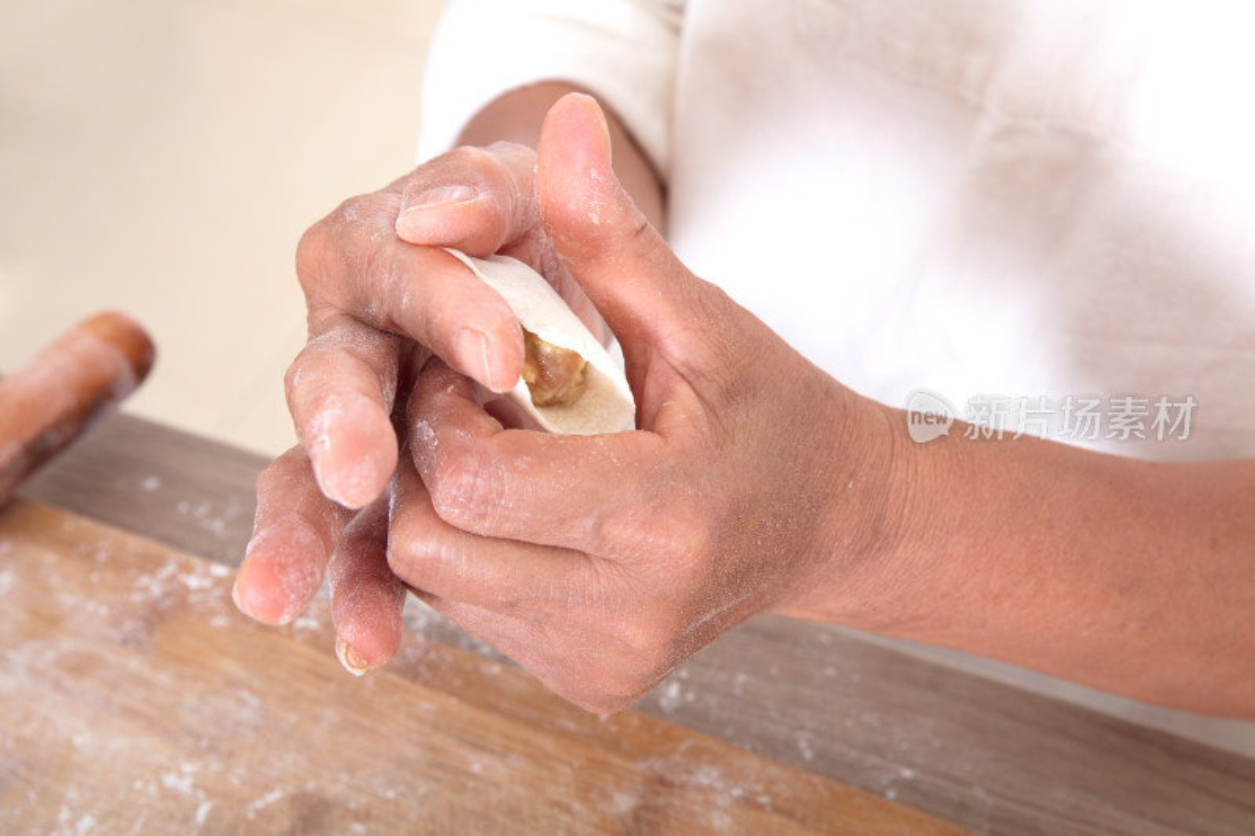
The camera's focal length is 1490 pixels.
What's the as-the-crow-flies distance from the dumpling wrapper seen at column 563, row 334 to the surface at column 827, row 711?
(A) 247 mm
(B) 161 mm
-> B
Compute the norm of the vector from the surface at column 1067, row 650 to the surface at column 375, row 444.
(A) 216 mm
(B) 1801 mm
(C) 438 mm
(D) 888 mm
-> A
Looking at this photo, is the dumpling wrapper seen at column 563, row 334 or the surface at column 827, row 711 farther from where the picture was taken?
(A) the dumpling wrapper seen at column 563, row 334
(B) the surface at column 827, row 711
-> B
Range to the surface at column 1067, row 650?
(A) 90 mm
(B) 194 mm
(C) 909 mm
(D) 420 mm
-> D
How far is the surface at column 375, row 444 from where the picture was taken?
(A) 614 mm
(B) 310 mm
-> B
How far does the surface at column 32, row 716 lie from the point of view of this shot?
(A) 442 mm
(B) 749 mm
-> A
